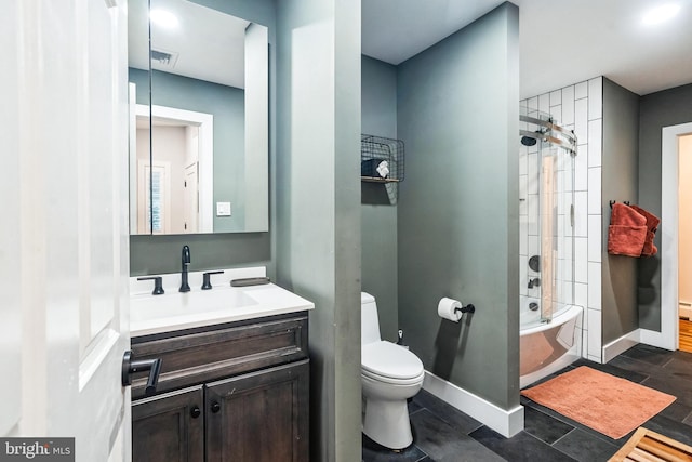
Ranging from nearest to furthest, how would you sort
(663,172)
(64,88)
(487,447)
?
(64,88) → (487,447) → (663,172)

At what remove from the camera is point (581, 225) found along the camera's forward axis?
3.14 metres

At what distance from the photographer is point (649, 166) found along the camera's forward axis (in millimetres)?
3354

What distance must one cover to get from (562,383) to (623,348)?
44.8 inches

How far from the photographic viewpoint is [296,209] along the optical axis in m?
1.71

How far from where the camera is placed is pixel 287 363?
1.41 metres

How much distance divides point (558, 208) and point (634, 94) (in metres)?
1.54

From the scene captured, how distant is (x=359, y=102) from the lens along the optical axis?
1490mm

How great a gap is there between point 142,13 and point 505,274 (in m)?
2.29

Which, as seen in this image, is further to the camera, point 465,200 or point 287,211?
point 465,200

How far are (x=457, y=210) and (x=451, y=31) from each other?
1.18 meters

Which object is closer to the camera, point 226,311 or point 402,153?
point 226,311

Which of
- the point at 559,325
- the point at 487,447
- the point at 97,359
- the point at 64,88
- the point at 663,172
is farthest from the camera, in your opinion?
the point at 663,172

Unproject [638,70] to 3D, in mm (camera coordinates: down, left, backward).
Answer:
(-1343, -2455, -2867)

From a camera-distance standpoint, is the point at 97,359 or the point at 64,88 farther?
the point at 97,359

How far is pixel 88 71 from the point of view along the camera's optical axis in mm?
549

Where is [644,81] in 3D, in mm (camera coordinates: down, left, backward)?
(-1347, -2699, -3084)

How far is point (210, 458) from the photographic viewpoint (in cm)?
123

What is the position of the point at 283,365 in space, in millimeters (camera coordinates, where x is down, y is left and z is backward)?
(547, 254, -1395)

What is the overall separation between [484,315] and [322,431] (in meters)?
1.21

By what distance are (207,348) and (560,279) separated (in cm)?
302

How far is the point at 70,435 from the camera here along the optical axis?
0.45m

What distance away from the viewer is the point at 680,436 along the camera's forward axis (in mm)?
1977
